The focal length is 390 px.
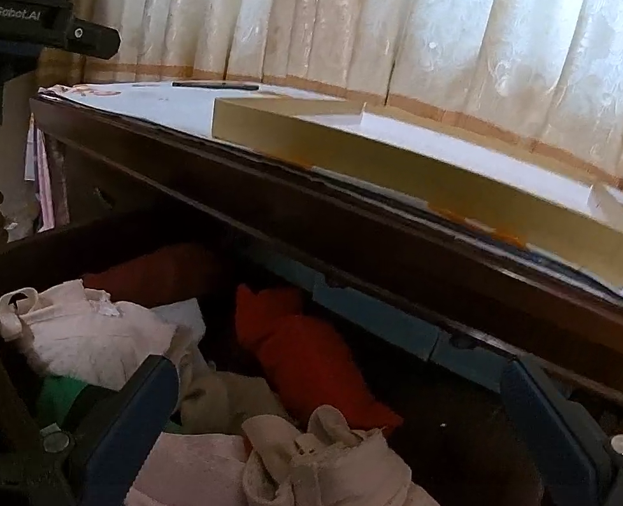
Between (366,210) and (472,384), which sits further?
(472,384)

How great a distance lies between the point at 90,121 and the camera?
36.3 centimetres

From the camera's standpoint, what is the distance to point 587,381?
171mm

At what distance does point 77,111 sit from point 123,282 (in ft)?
0.790

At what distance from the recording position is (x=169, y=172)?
0.311 m

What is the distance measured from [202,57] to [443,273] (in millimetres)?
965

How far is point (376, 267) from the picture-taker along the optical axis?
8.89 inches

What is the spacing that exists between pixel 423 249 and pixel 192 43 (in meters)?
1.010

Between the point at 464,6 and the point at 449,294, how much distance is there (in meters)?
0.660

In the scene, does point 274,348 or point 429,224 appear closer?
point 429,224

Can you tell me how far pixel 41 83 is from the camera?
125.9cm

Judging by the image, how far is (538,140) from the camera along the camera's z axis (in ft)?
2.041

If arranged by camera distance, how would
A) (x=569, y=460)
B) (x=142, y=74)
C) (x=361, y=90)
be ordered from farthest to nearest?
1. (x=142, y=74)
2. (x=361, y=90)
3. (x=569, y=460)

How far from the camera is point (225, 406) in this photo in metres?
0.214

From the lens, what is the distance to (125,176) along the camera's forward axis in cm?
42.6

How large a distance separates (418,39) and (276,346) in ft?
2.220

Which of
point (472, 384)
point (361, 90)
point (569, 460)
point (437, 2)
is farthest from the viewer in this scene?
point (361, 90)

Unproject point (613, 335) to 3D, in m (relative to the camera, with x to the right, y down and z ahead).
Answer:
(0.149, 0.043, 0.150)

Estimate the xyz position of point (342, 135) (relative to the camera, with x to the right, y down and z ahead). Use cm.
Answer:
(1.8, -7.0, 22.7)

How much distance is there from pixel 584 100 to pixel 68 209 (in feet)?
3.024

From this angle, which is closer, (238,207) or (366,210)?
(366,210)

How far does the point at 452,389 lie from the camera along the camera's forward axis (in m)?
0.301

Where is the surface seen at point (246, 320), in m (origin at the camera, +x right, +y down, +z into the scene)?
(-0.047, 0.049, 0.280)
